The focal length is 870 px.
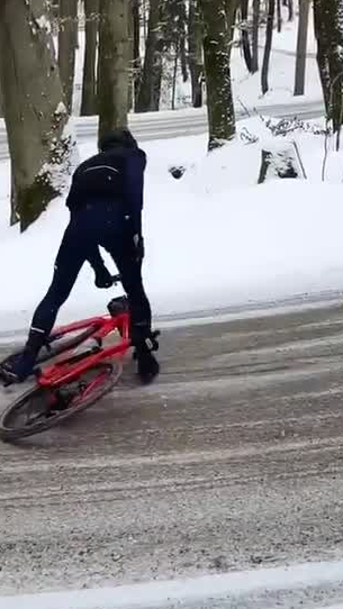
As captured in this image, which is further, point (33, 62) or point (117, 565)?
point (33, 62)

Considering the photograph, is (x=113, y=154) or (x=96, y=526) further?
(x=113, y=154)

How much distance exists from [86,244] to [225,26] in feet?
22.7

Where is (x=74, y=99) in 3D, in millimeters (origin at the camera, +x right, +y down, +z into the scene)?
(-3784, -8049, 33149)

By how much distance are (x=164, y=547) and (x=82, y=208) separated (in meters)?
2.23

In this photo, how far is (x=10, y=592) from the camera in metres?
3.78

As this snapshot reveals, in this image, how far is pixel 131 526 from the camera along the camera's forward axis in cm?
419

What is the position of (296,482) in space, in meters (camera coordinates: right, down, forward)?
(0.60, 0.85, 4.47)

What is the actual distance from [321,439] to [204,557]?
1.20 metres

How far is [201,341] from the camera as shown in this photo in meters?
6.36

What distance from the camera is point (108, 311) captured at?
6.34m

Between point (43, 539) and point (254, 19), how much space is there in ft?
106

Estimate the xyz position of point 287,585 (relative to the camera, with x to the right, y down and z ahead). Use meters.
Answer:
(0.46, 1.11, 3.71)

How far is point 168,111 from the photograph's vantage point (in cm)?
2419

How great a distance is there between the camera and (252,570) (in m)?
3.82

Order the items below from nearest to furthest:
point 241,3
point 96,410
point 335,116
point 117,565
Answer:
point 117,565
point 96,410
point 335,116
point 241,3

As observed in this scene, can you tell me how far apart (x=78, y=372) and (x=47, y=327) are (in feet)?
1.12

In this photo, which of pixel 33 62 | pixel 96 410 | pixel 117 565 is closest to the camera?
pixel 117 565

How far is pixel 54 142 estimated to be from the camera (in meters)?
9.40

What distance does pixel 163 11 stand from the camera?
27950 millimetres

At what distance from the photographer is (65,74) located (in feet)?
74.1

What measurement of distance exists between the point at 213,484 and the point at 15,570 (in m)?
1.08
